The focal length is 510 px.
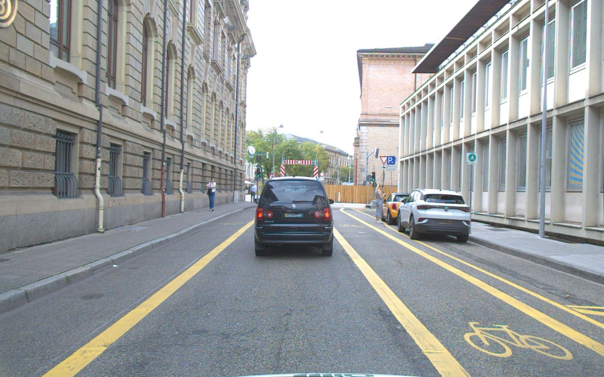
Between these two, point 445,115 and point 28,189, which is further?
point 445,115

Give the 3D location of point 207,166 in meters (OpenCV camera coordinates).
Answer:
(-6.35, -1.13, 32.49)

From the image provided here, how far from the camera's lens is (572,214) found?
54.3 feet

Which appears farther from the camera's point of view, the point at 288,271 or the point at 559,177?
the point at 559,177

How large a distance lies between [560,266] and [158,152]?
15.4 meters

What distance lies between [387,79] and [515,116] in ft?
146

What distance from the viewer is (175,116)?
24.2 metres

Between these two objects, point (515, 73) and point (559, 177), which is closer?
point (559, 177)

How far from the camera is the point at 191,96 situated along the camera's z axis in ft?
93.5

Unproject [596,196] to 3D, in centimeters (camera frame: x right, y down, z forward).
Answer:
(859, 31, 1508)

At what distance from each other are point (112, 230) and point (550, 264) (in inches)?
472

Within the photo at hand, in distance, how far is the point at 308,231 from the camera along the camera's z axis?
415 inches

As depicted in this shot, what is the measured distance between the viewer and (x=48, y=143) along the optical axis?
11427 millimetres

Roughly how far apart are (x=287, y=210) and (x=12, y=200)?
5.40m

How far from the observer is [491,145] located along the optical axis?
22.9 metres

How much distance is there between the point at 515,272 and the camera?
33.3 ft

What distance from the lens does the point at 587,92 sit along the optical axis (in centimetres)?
1523

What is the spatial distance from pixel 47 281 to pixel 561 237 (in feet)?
48.8

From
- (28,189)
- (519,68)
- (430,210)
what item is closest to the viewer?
(28,189)

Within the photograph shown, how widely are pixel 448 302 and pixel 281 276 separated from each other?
113 inches

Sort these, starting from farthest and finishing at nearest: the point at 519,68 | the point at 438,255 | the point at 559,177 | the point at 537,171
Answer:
the point at 519,68 → the point at 537,171 → the point at 559,177 → the point at 438,255

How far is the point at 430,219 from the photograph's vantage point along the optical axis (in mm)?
15951

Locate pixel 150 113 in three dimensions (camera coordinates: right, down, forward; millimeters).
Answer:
(-6001, -2645, 19459)
